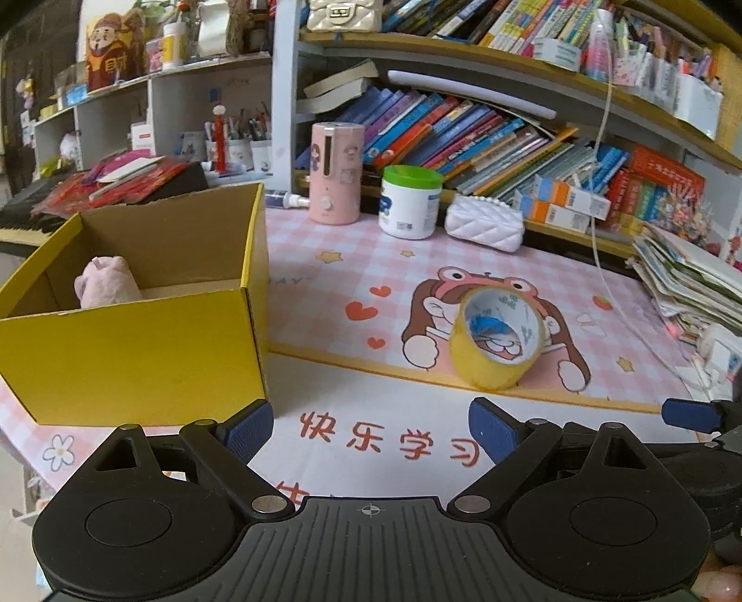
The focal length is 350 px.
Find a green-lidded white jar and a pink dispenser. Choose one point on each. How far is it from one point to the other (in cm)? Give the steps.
Green-lidded white jar: at (411, 202), depth ≈ 47.9 cm
Pink dispenser: at (334, 174), depth ≈ 48.9 cm
Difference across the image ≈ 12.3 cm
Depth difference = 48.9 - 47.9 = 1.0 cm
Straight-line distance = √(difference across the image² + depth difference²) = √(12.3² + 1.0²) = 12.3 cm
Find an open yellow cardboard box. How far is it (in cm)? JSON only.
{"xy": [134, 352], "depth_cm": 17.4}
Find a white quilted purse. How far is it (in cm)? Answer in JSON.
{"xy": [484, 223], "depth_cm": 49.2}
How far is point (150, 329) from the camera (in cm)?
16.9
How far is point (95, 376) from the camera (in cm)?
17.6
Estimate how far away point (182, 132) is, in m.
0.725
